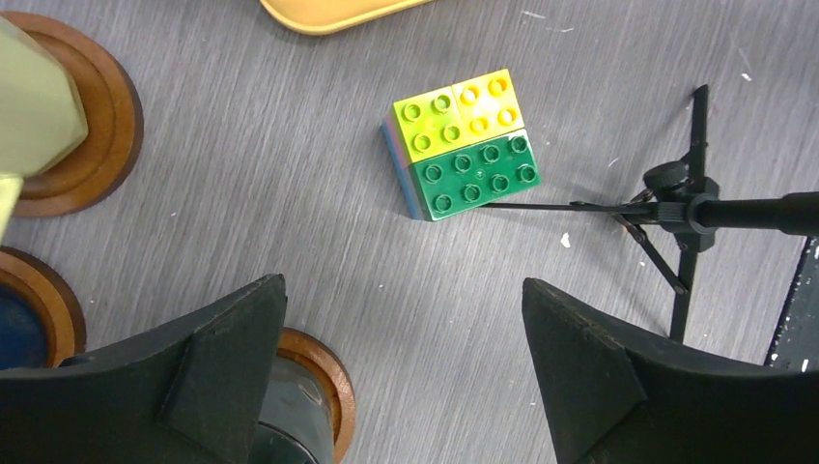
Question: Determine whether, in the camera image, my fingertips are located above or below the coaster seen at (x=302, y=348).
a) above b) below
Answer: a) above

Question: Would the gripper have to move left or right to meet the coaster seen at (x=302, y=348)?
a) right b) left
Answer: b) left

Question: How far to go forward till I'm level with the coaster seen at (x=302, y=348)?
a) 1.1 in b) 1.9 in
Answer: a) 1.1 in

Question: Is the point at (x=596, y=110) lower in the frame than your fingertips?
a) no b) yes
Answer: a) no

